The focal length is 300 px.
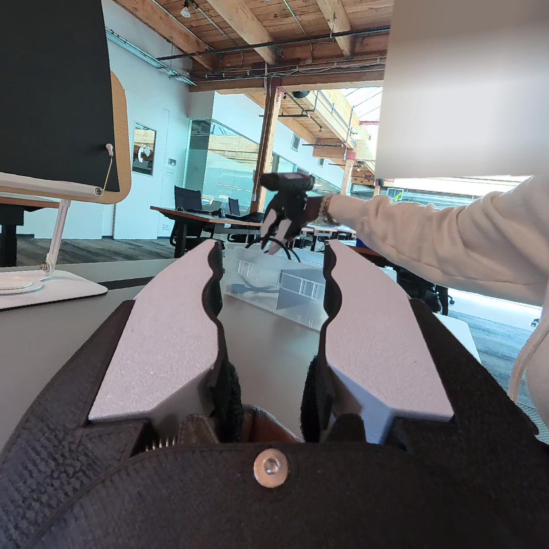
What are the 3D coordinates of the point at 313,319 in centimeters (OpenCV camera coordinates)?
(6.4, 7.3, 48.1)

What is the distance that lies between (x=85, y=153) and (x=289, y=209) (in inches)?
14.38

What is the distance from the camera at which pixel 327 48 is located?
4.253 m

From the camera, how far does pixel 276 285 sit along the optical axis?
51.2cm

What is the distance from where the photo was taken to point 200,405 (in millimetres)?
70

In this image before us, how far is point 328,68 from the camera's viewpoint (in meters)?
4.214

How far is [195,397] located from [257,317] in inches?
17.05

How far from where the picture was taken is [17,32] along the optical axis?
1.254 ft

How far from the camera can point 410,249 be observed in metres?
0.509

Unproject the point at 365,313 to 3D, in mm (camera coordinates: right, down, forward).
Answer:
(27, 11, 87)

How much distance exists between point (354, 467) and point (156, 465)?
0.033 m

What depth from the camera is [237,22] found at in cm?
370.5

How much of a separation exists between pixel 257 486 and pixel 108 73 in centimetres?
64.9

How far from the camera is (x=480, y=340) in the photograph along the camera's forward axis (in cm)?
293.2

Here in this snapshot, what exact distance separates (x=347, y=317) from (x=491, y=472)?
0.140 feet

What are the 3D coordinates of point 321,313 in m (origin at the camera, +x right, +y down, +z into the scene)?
(0.075, 0.061, 0.471)

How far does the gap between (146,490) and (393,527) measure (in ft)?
0.124

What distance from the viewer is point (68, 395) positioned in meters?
0.066
